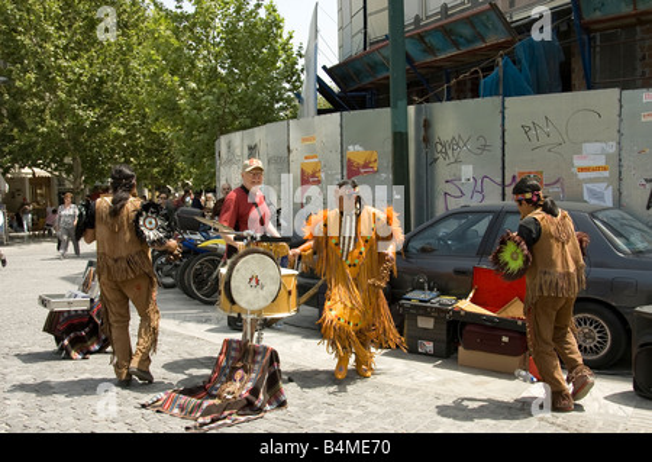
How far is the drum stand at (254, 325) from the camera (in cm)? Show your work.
Opposite edges: (253, 311), (253, 343)
Actual size ≈ 27.4 cm
Apparent size = 343 - 311 = 32 px
Focal length ≈ 670 px
Depth = focal length * actual size / apparent size = 670 * 27.4 / 32 = 573.7 cm
